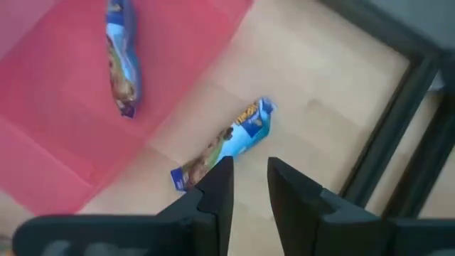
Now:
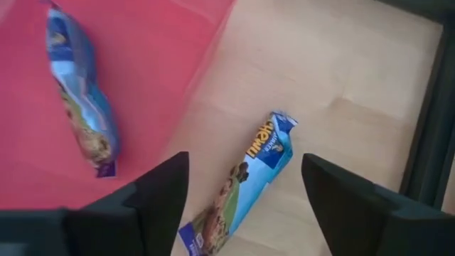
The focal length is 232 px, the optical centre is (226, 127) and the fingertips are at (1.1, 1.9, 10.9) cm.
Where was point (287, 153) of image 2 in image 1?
[265, 129]
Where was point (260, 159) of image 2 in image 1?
[243, 127]
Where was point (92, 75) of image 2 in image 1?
[132, 40]
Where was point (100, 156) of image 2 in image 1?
[128, 98]
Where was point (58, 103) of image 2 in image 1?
[103, 54]
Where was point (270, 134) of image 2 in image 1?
[255, 111]
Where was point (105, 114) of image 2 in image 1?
[137, 70]
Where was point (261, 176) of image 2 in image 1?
[241, 141]
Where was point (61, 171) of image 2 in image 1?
[93, 106]
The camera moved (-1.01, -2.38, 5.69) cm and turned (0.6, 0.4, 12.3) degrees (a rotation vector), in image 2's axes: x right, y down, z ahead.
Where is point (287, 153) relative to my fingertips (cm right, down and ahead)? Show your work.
In image 1: (265, 129)
Lens distortion: small
With the camera's turn undone = (265, 129) rotated by (-0.6, -0.4, -12.3) degrees = (263, 123)
Parallax in y = 123 − 153 = -30 px
Pixels from centre = 123 − 127 = -4 px
Depth = (focal length × move down − pixels from centre × move ahead) / parallax = (232 × (-2.38) − (-4) × 5.69) / (-30) = (-552.16 − (-22.76)) / (-30) = -529.4 / (-30) = 17.6 cm
Right of the camera = (x − centre x) × depth / focal length = (287 − 226) × 17.6 / 232 = 4.6 cm
Down from the camera = (y − centre y) × depth / focal length = (153 − 127) × 17.6 / 232 = 2.0 cm
From the fingertips = (right, down, depth) − fingertips = (4.6, 2.0, 17.6) − (1.1, 1.9, 10.9) = (3.5, 0.1, 6.7) cm
Would the fingertips close on that exact spot? no
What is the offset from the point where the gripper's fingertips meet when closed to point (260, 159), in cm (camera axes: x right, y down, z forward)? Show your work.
In image 1: (243, 127)
Lens distortion: small
With the camera's turn undone = (243, 127) rotated by (-0.6, -0.4, -12.3) degrees = (241, 126)
Parallax in y = 126 − 159 = -33 px
Pixels from centre = 126 − 127 = -1 px
Depth = (focal length × move down − pixels from centre × move ahead) / parallax = (232 × (-2.38) − (-1) × 5.69) / (-33) = (-552.16 − (-5.69)) / (-33) = -546.47 / (-33) = 16.6 cm
Right of the camera = (x − centre x) × depth / focal length = (260 − 226) × 16.6 / 232 = 2.4 cm
Down from the camera = (y − centre y) × depth / focal length = (159 − 127) × 16.6 / 232 = 2.3 cm
From the fingertips = (right, down, depth) − fingertips = (2.4, 2.3, 16.6) − (1.1, 1.9, 10.9) = (1.3, 0.4, 5.7) cm
Would the fingertips close on that exact spot? no
